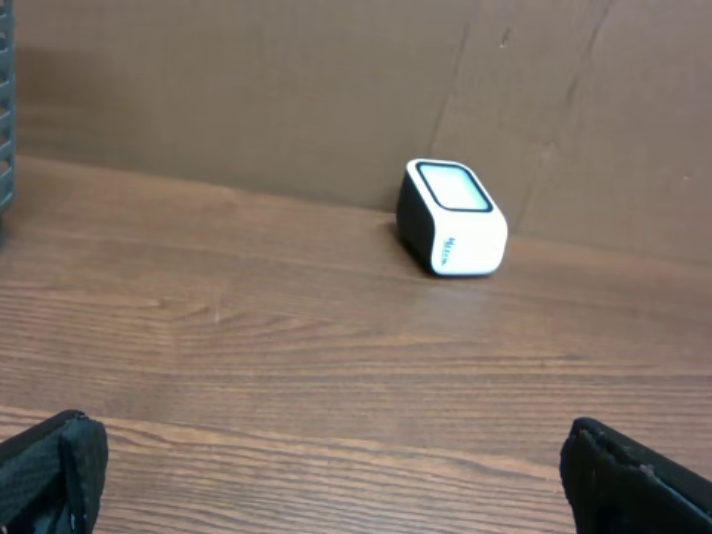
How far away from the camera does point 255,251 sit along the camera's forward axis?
477 mm

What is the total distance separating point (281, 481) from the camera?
26.8cm

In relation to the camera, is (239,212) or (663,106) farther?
(663,106)

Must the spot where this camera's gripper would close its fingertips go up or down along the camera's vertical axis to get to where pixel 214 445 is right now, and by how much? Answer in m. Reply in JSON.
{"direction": "down", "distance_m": 0.071}

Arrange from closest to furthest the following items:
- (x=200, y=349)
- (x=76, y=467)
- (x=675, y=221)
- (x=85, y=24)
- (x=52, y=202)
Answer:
(x=76, y=467), (x=200, y=349), (x=52, y=202), (x=85, y=24), (x=675, y=221)

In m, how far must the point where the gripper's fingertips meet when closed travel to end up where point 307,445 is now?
0.213

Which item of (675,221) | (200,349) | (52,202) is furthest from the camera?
(675,221)

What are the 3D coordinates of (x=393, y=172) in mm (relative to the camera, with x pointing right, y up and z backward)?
(47, 119, -615)

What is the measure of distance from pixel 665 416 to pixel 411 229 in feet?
0.932

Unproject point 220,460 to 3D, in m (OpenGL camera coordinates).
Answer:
(-0.078, -0.111, -0.270)

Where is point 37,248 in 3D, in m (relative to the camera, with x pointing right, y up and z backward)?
(-0.278, 0.016, -0.403)

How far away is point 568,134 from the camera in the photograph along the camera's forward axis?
0.604 meters

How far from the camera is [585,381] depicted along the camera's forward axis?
40.9 cm

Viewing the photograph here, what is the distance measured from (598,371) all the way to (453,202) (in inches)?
8.18

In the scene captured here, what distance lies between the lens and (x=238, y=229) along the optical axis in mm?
509

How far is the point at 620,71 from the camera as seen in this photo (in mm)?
570

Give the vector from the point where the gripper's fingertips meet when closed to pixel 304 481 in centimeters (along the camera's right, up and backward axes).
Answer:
(-2.3, -8.8, -17.7)

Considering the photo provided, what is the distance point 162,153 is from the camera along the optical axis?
0.588m

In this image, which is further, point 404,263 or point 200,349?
point 404,263

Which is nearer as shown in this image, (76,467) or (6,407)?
(76,467)

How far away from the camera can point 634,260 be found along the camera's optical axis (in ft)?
2.179

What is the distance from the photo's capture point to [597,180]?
637mm

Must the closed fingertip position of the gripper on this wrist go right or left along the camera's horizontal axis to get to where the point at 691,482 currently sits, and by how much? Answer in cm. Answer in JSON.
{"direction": "right", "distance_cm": 5.3}

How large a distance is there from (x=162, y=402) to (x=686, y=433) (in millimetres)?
385

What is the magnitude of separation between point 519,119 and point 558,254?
17.7 centimetres

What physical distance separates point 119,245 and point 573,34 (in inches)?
20.88

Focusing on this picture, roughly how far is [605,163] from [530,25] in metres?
0.203
